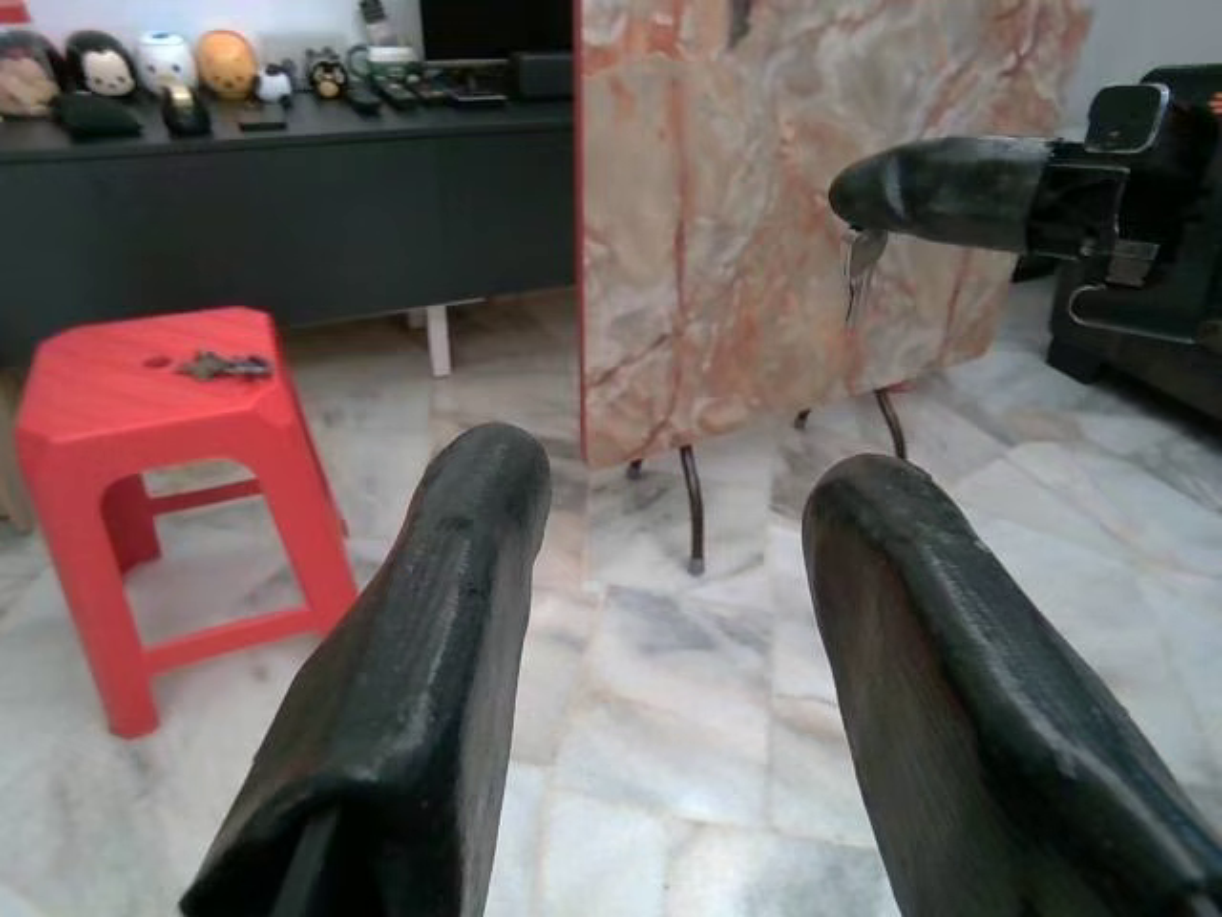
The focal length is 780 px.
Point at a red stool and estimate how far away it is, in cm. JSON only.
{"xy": [107, 415], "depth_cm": 82.9}
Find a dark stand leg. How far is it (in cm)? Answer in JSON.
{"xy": [684, 449], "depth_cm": 121.5}
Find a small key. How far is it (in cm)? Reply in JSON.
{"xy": [863, 243], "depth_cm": 27.4}
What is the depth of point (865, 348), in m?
1.240
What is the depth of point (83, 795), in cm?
91.8
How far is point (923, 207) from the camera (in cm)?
23.5
